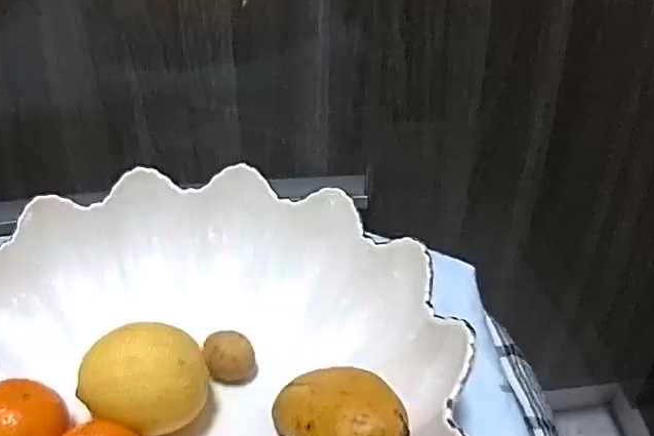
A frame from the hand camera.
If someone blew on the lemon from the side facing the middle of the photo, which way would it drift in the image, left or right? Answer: Left
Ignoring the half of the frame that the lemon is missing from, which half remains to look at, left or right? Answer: Left
